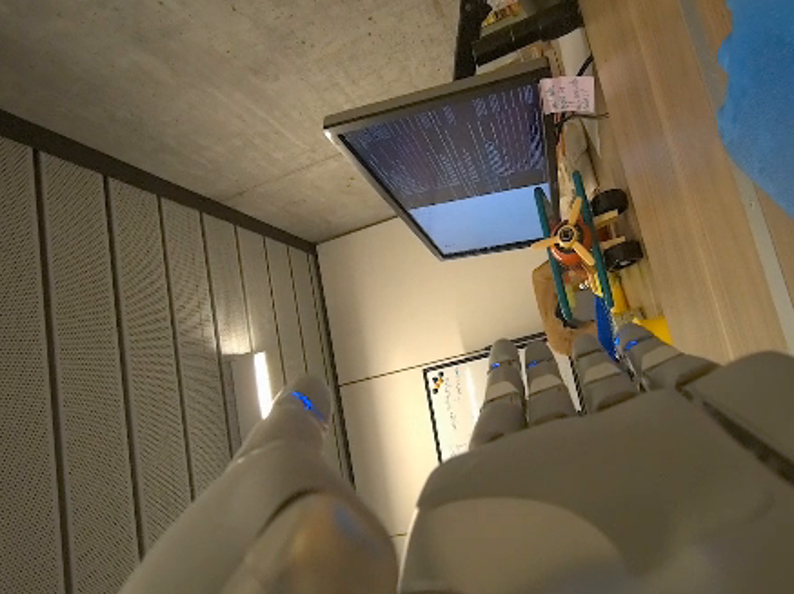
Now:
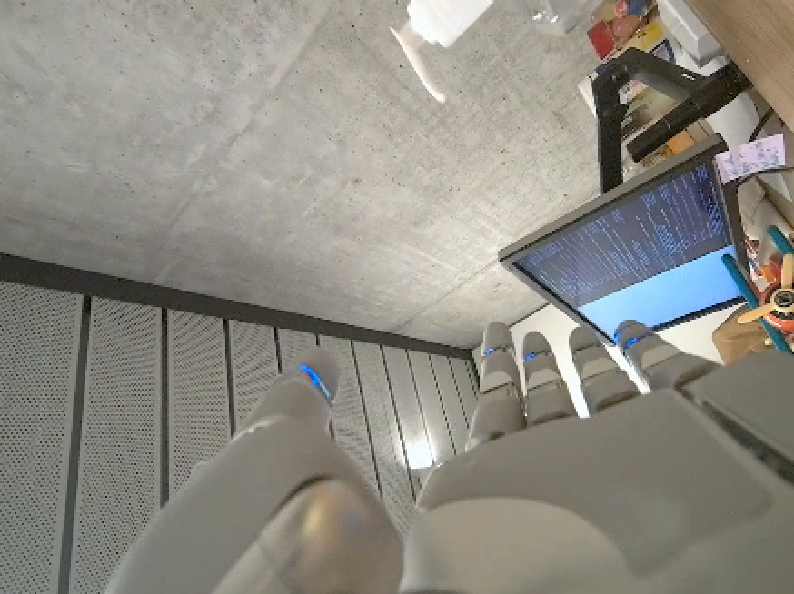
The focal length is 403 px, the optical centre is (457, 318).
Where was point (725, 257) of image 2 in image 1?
[537, 189]
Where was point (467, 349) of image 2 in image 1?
[312, 242]
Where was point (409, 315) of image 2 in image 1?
[242, 186]
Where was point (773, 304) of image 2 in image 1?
[557, 237]
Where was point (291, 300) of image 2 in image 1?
[64, 120]
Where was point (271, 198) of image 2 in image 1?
out of view
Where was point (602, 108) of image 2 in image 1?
out of view
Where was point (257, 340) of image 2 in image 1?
[0, 159]
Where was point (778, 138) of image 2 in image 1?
[590, 82]
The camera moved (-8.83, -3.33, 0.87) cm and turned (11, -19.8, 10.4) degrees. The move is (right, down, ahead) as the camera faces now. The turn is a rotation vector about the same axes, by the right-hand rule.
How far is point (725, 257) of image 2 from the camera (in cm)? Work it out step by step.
Same point in image 1: (537, 189)
Lens distortion: small, but non-square pixels can throw off triangulation
Estimated depth ≈ 70.1 cm
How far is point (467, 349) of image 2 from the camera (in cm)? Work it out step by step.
Same point in image 1: (312, 242)
Lens distortion: small
With the camera's turn undone = (312, 242) rotated by (-11, 19.8, -10.4) degrees = (454, 336)
Disparity in x = 454 − 467 = -13 px
Pixels from centre = 454 − 457 = -3 px
Depth = (focal length × move right − pixels from centre × move ahead) / disparity = (403 × (-8.83) − (-3) × 0.87) / (-13) = (-3558.49 − (-2.61)) / (-13) = -3555.88 / (-13) = 273.5 cm
